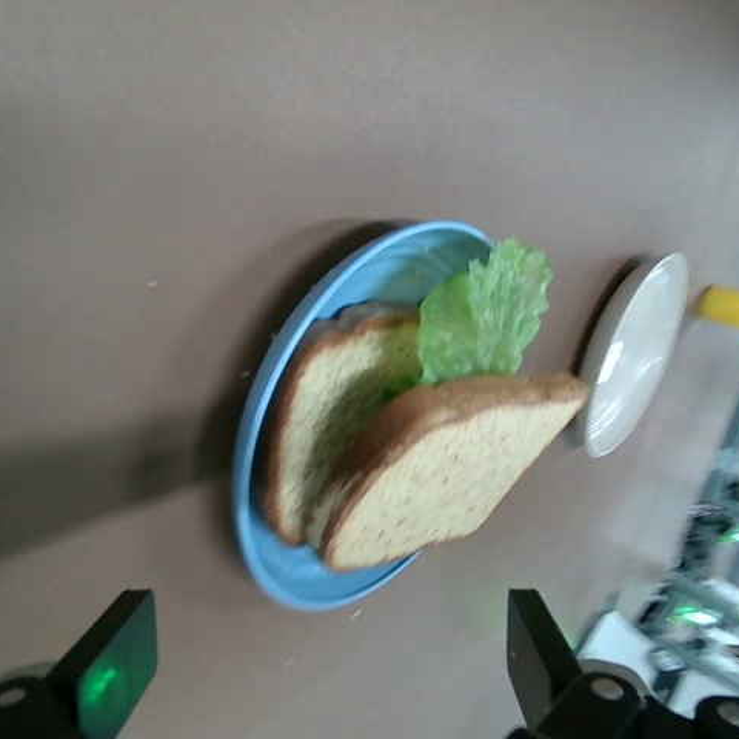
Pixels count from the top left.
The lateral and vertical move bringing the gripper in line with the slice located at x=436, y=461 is 38 millimeters right and 18 millimeters up.
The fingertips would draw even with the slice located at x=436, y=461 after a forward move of 94 millimeters.
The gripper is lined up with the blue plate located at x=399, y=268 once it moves 23 millimeters right and 102 millimeters up.
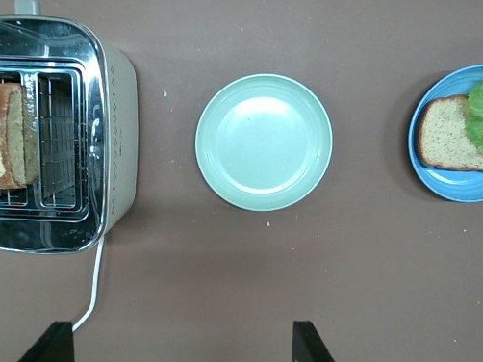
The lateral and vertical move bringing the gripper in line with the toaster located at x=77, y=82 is 122 millimeters left and 150 millimeters up.
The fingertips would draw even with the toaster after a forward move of 225 millimeters.
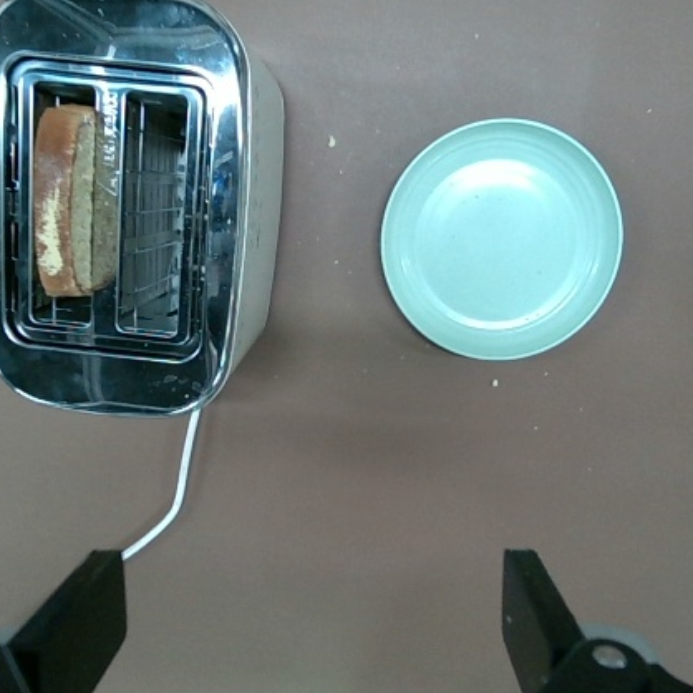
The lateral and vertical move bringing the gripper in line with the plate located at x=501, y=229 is 132 millimeters right and 105 millimeters up.
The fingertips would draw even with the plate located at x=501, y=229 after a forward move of 390 millimeters.
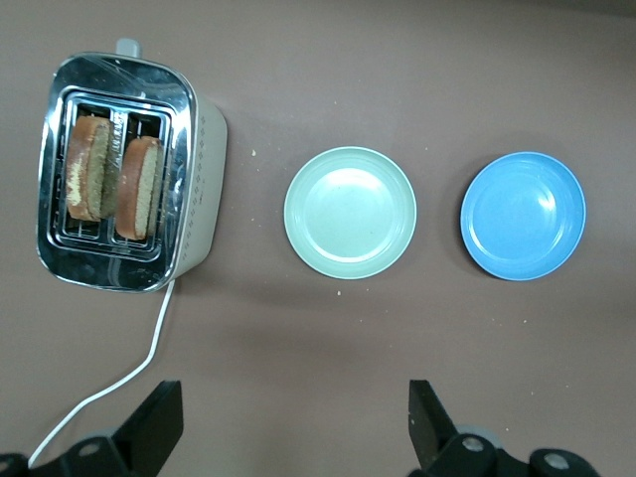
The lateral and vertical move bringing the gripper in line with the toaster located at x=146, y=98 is 170 millimeters left and 189 millimeters up.
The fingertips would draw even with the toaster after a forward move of 247 millimeters.
